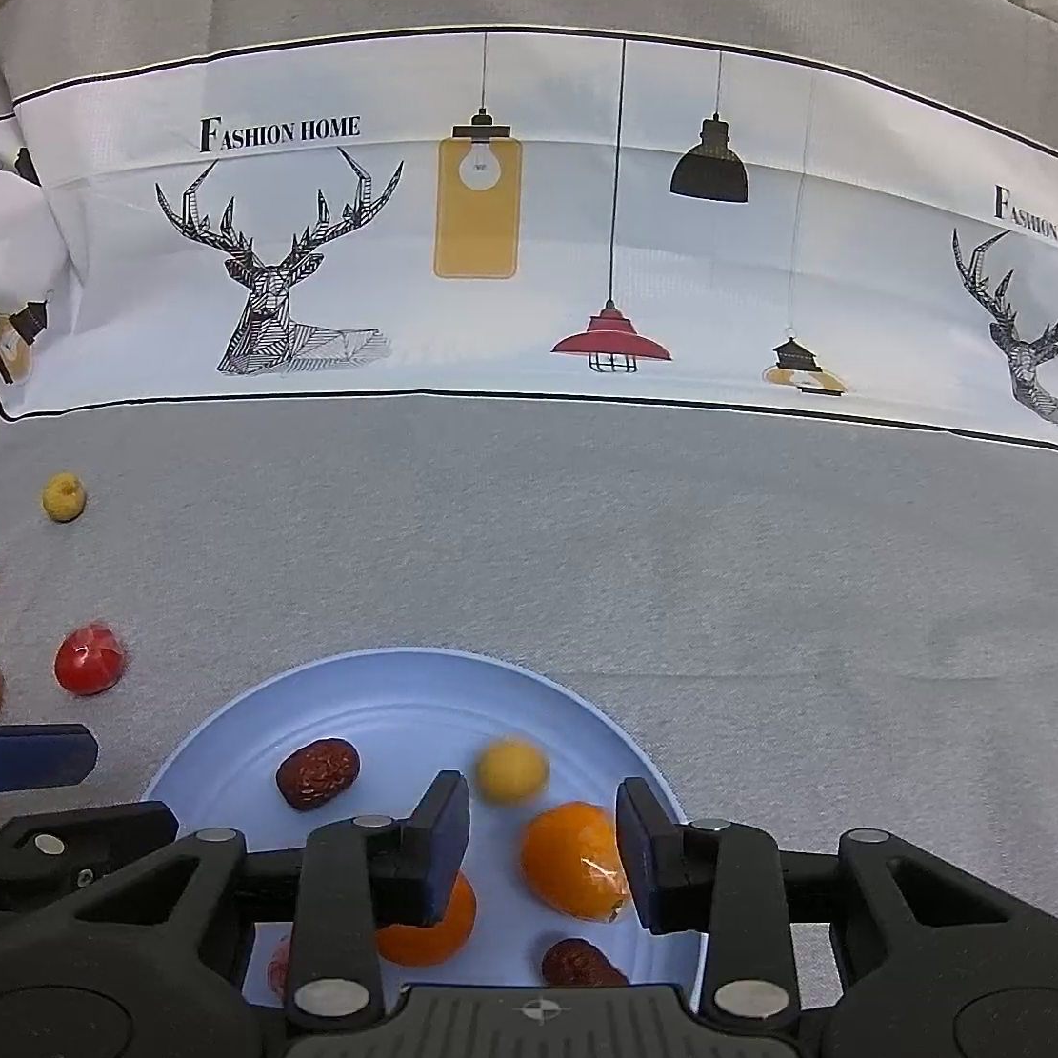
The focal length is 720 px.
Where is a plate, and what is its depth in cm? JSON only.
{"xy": [415, 709], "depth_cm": 27.8}
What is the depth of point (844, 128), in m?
0.400
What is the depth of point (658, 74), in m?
0.393
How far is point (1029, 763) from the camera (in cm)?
27.6
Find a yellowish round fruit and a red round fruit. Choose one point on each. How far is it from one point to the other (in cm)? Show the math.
Yellowish round fruit: pixel (510, 766), depth ≈ 25.0 cm
Red round fruit: pixel (92, 658), depth ≈ 26.9 cm
Difference across the image ≈ 19.0 cm
Depth difference = 26.9 - 25.0 = 1.9 cm
Straight-line distance = sqrt(difference across the image^2 + depth difference^2) = sqrt(19.0^2 + 1.9^2) = 19.1 cm
